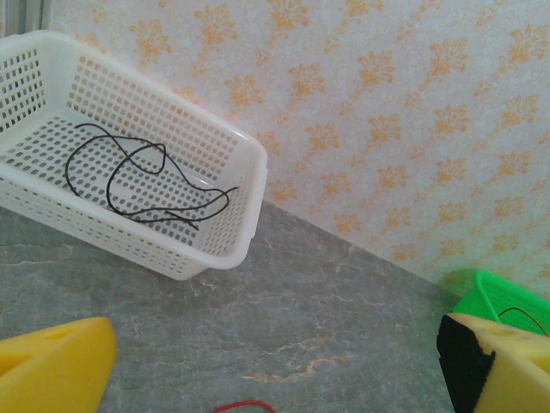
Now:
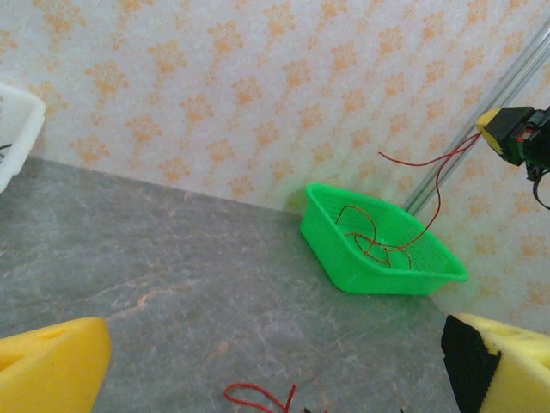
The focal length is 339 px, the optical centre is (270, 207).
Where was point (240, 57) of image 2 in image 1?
[457, 139]
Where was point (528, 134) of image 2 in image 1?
out of view
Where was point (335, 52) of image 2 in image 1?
out of view
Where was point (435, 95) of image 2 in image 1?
out of view
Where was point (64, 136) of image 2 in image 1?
[266, 176]
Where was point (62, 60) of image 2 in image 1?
[291, 117]
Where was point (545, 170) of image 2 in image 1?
out of view
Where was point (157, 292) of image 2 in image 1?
[322, 360]
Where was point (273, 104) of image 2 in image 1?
[472, 188]
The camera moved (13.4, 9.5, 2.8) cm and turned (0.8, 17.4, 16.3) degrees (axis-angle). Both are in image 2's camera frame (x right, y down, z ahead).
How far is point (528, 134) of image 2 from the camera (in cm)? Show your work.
In image 1: out of view, so can't triangulate
Estimated depth ≈ 41.7 cm
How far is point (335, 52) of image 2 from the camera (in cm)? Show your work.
In image 1: out of view, so can't triangulate
Estimated depth ≈ 60.3 cm
